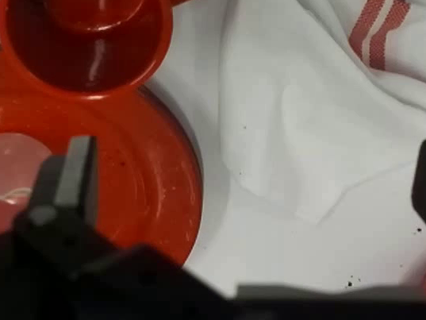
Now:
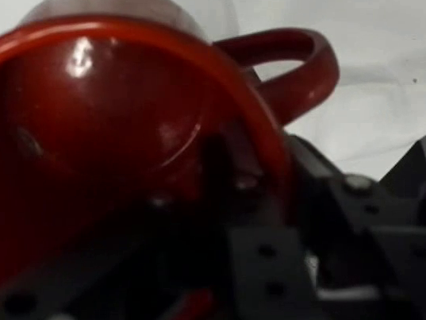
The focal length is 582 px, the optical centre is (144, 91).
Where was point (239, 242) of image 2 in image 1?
on the gripper
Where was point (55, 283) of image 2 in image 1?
on the gripper
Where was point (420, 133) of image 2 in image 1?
out of view
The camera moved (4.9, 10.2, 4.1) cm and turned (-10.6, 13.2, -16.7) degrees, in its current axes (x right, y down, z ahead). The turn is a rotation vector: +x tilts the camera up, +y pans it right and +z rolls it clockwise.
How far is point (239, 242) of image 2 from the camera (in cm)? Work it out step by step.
Same point in image 1: it moves with the camera, so can't triangulate
Depth: about 10.1 cm
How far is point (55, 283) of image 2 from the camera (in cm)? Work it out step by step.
Same point in image 1: it moves with the camera, so can't triangulate
Depth: about 9.5 cm
